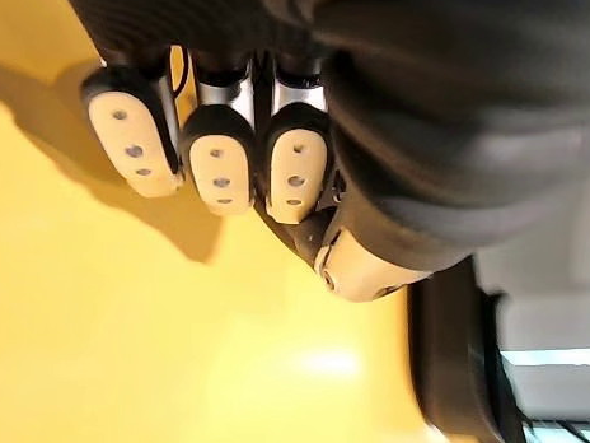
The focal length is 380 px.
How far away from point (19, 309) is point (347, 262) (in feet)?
0.26

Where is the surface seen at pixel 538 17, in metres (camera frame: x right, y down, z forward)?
(0.027, -0.023, 0.046)

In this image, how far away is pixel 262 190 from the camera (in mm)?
136

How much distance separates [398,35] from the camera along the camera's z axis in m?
0.05

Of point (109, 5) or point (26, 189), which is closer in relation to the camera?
point (109, 5)

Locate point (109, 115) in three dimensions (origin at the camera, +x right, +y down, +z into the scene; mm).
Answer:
(-44, -25, 90)

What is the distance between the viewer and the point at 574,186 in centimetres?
6.6

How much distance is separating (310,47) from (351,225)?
0.121 feet

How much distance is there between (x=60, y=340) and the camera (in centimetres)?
8.9

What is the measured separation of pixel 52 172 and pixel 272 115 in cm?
6.2

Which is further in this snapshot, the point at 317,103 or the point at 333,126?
the point at 317,103

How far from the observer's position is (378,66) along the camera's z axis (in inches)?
2.21

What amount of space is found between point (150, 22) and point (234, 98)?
41 millimetres

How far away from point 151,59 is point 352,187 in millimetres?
54

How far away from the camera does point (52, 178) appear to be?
98 mm

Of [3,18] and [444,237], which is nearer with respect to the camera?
[444,237]

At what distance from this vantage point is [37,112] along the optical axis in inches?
3.93

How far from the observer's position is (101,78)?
8.4 cm

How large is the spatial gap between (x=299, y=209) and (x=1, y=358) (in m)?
0.09

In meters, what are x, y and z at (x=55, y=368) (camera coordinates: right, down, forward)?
(-0.057, 0.035, 0.087)

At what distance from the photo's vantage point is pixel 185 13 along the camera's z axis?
68 millimetres
